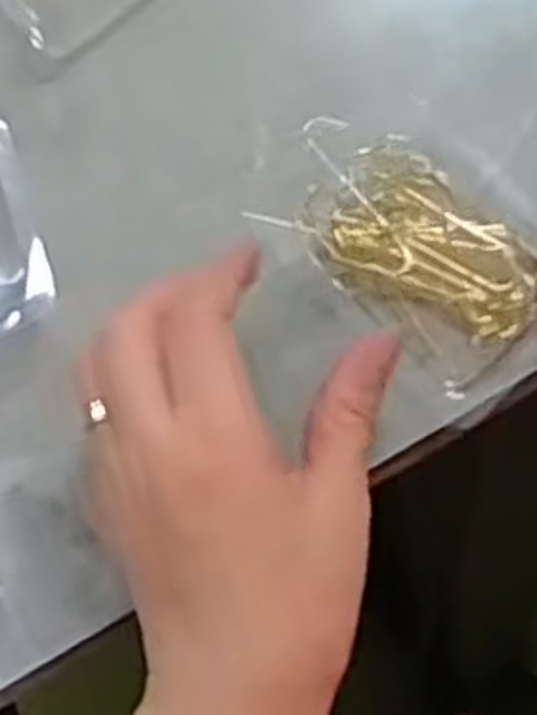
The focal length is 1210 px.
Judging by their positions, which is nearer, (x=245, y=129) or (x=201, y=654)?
(x=201, y=654)

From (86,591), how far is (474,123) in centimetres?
20.6

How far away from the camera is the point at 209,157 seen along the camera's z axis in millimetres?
432

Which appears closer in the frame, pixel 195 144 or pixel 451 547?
pixel 195 144

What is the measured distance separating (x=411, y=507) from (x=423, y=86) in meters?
0.273

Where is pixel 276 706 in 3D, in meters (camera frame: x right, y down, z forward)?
(0.003, 0.094, 0.345)

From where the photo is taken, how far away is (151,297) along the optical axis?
0.358 meters

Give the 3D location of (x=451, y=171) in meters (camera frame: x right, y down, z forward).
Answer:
(0.064, -0.065, 0.415)

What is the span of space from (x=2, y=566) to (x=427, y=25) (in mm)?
238

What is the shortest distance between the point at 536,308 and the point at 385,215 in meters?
0.060

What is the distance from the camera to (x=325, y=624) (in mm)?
347

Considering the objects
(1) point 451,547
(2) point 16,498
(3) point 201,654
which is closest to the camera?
(3) point 201,654

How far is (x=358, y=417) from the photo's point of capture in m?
0.365

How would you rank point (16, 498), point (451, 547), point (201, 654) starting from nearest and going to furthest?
point (201, 654) → point (16, 498) → point (451, 547)

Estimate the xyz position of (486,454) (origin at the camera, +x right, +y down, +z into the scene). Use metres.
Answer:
(0.111, 0.048, 0.618)

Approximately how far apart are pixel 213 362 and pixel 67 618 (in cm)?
11.3

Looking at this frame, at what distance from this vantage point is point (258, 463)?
343 mm

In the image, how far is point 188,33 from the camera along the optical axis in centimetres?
44.4

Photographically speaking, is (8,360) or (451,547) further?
(451,547)

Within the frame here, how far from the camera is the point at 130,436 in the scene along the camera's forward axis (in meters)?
0.348

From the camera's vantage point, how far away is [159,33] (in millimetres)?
446

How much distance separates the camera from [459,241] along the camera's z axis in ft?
1.300

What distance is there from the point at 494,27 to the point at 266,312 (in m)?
0.134
